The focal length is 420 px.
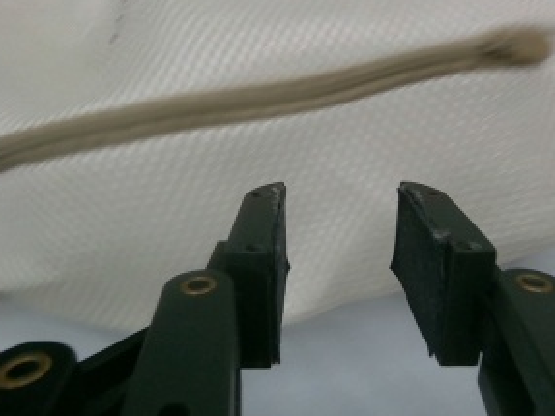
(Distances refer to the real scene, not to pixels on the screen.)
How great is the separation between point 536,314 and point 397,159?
104 millimetres

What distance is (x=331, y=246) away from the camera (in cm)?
15.4

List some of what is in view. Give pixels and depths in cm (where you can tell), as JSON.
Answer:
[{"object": "bag", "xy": [200, 206], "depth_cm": 16.5}, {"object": "zipper", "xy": [200, 109]}]

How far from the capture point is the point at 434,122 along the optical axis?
156mm

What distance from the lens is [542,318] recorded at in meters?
0.059

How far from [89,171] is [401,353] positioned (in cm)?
13.6

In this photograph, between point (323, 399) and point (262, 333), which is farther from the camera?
point (323, 399)

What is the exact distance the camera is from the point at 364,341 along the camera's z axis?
16.5 cm

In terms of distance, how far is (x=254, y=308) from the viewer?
0.077m

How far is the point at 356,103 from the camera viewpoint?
0.157 m

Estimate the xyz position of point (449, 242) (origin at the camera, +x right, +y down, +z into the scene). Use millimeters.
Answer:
(32, 6, 74)

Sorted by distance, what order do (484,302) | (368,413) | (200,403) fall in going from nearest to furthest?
(200,403) → (484,302) → (368,413)

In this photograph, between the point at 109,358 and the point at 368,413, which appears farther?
the point at 368,413

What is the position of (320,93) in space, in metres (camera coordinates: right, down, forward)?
(0.016, -0.043, 0.157)

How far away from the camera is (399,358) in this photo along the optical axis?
159 millimetres

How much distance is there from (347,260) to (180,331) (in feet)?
0.329

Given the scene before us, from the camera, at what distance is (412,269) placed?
0.292 feet
